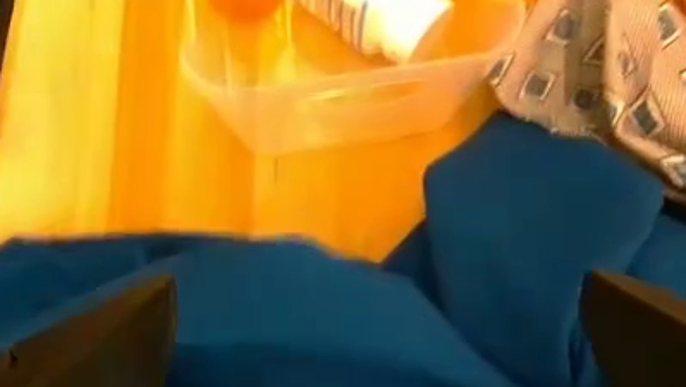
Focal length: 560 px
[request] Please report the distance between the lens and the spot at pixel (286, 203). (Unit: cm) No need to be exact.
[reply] 28 cm
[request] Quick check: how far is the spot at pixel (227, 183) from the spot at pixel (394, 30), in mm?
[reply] 111 mm
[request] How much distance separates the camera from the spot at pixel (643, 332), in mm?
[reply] 89 mm
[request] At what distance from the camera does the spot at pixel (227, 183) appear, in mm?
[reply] 286 mm
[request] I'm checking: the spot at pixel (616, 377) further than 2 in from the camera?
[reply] yep
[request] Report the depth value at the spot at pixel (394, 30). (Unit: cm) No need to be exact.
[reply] 27 cm
